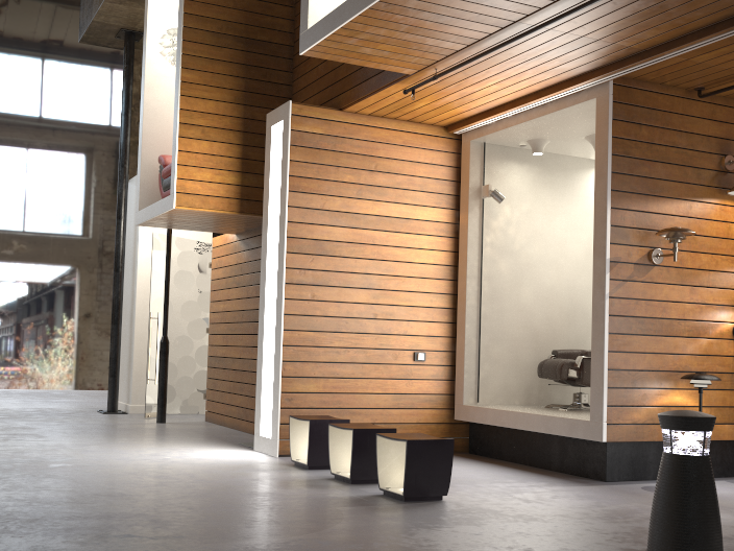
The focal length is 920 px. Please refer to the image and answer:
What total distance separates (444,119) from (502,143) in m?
0.63

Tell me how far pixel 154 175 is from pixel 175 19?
1.79 metres

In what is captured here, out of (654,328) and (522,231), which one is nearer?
(654,328)

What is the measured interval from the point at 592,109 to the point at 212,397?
19.2 ft

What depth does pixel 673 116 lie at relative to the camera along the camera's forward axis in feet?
24.0

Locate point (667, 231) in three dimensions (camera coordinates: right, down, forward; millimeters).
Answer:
(2204, -323, 6867)

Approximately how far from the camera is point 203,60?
353 inches

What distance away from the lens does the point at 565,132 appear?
825 centimetres

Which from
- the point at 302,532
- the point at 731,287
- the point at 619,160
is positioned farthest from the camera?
the point at 731,287

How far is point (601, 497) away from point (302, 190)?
141 inches

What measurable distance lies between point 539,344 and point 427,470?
3436 millimetres

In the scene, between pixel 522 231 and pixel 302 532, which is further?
pixel 522 231

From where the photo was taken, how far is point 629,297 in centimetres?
701

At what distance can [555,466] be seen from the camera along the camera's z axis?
757 cm

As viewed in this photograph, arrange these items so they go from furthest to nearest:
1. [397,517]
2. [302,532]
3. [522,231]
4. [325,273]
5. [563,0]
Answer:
[522,231], [325,273], [563,0], [397,517], [302,532]

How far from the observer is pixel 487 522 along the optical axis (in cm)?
515

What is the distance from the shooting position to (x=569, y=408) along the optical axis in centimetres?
822

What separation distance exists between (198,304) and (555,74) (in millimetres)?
6627

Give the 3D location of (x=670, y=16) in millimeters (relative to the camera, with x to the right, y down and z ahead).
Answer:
(1878, -1602, 5831)

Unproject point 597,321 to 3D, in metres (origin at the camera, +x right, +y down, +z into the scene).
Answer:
(1.72, 0.35, 6.95)

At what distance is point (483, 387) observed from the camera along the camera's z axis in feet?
28.2

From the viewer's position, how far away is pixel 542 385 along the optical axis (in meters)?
8.91

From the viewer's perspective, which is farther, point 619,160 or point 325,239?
point 325,239
